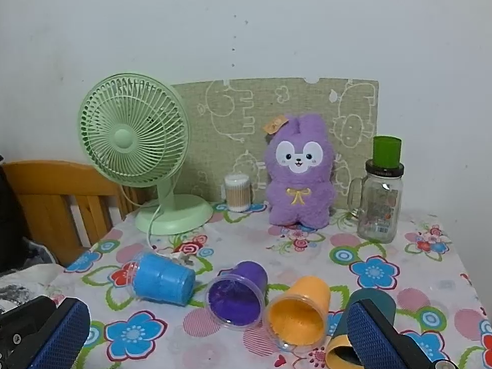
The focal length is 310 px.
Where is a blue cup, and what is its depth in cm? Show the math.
Pixel: (157, 278)
Opposite edges: (157, 301), (166, 258)
Apparent span = √((166 - 157)² + (301 - 258)²) = 44 px
Real span ≈ 6.1 cm
Distance = focal length · real span / apparent span = 310 · 6.1 / 44 = 43.0 cm
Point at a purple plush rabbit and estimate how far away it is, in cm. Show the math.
Pixel: (299, 153)
Opposite edges: (268, 172), (331, 170)
Apparent span = √((331 - 268)² + (172 - 170)²) = 63 px
Real span ≈ 12.2 cm
Distance = focal length · real span / apparent span = 310 · 12.2 / 63 = 60.0 cm
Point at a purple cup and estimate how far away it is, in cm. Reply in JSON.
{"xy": [235, 294], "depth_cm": 42.2}
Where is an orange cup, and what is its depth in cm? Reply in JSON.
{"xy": [296, 316], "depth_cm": 36.7}
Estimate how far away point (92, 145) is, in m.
0.539
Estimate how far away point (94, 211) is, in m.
0.851
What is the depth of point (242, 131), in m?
0.661
